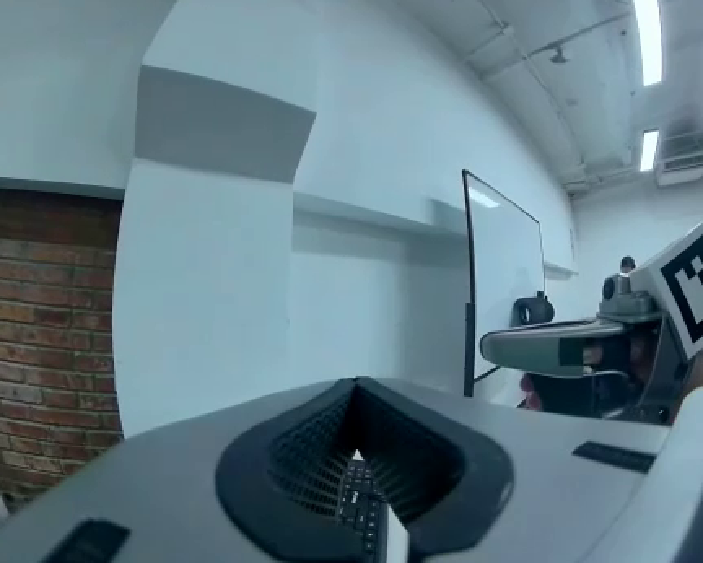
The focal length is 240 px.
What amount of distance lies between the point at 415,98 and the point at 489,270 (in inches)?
36.10

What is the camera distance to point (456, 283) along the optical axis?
1.324 m

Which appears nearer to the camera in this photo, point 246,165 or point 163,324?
point 163,324

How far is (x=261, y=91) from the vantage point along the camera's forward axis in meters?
0.422

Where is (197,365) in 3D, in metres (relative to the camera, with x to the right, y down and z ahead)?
(-0.344, 0.195, 0.490)

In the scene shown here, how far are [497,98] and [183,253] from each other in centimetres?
267.5

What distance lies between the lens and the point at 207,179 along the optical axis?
50.5cm

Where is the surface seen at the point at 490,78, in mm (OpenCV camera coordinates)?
(1217, -1717, 1546)

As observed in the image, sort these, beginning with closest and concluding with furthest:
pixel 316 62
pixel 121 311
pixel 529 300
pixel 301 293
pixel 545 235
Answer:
pixel 121 311
pixel 316 62
pixel 301 293
pixel 529 300
pixel 545 235

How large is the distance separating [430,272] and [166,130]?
3.824ft

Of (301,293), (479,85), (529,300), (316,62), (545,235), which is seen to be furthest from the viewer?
(545,235)

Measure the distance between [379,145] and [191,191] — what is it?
2.254 ft

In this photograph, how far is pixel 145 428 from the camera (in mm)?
411

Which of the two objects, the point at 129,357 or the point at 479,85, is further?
the point at 479,85

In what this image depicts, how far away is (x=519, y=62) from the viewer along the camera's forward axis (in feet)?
4.257

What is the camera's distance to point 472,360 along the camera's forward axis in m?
0.875

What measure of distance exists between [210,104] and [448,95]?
1447 millimetres

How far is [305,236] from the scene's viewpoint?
83.8 cm

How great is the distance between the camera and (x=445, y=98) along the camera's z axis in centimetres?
118.8

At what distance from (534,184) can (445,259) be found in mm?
1772

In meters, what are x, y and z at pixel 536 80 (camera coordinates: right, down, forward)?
(1.618, -1.695, 1.420)

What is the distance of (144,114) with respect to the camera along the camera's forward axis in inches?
13.74

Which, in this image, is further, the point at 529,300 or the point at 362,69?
the point at 529,300
